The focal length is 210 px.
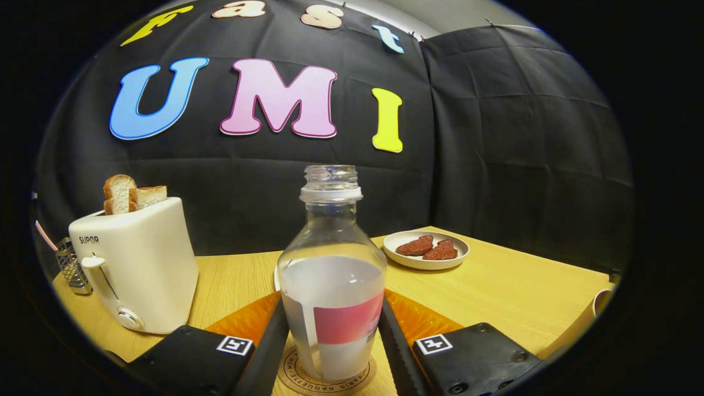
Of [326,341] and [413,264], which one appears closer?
[326,341]

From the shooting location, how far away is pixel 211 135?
1.396ft

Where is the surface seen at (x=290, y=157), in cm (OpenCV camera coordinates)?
(-17.2, -13.5, 56.2)

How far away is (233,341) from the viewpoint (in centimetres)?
6.0

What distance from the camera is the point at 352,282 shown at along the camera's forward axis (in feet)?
0.304

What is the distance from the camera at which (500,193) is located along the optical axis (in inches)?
31.58

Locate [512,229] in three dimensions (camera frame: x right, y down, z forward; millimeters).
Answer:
(762, 159, 752)

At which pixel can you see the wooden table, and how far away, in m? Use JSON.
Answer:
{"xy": [496, 293], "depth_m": 0.249}

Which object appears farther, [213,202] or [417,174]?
[417,174]

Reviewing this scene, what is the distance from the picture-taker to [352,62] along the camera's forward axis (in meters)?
0.650

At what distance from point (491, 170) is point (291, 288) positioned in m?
1.040

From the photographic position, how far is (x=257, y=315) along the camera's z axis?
9.4 cm

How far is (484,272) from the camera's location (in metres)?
0.326

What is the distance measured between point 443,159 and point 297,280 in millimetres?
1037

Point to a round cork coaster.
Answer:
[296, 376]

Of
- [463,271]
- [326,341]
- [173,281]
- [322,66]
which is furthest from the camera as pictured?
[322,66]

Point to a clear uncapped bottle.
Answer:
[332, 275]

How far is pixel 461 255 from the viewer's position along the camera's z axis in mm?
393

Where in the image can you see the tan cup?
(594, 309)

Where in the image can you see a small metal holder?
(71,269)

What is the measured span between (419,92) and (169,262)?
1169mm

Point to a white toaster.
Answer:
(136, 265)

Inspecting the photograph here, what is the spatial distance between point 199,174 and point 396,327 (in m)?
0.547
